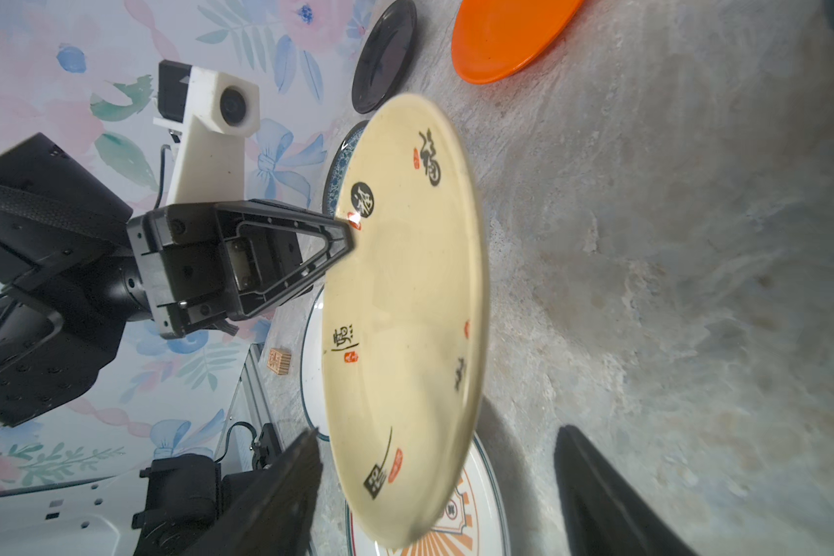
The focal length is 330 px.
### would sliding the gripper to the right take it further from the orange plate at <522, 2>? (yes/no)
no

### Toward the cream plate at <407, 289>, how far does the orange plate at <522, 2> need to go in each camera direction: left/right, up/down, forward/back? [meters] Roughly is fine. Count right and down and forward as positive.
[-0.09, 0.23, -0.16]

